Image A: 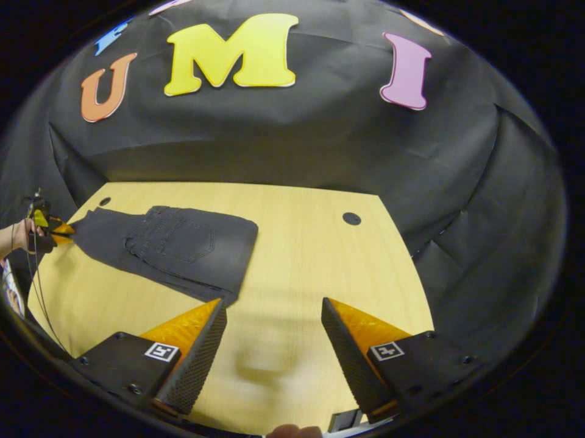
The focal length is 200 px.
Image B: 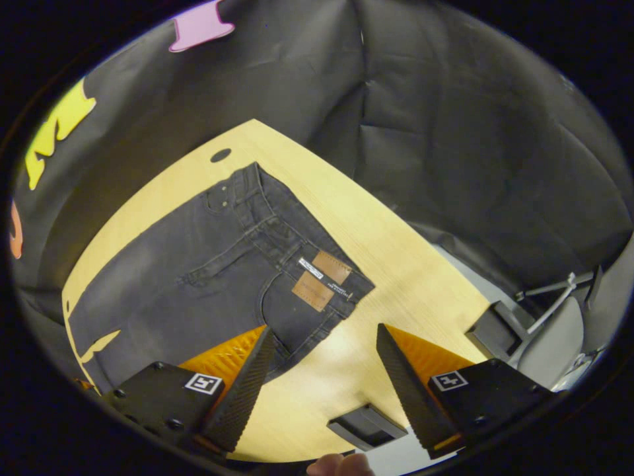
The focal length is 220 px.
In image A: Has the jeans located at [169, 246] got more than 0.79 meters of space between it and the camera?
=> no
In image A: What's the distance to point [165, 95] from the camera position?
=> Estimated at 0.363 meters.
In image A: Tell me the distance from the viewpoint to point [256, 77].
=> Maybe 0.359 meters.
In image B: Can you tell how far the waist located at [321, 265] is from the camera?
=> I'd estimate 0.230 meters.
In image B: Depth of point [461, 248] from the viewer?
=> The camera is 0.978 meters from point [461, 248].
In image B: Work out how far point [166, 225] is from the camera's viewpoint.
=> Looks like 0.310 meters.
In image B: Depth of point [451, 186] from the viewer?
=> Around 0.729 meters.
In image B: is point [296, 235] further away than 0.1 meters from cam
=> yes
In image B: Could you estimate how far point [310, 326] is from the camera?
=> Depth: 0.197 meters.
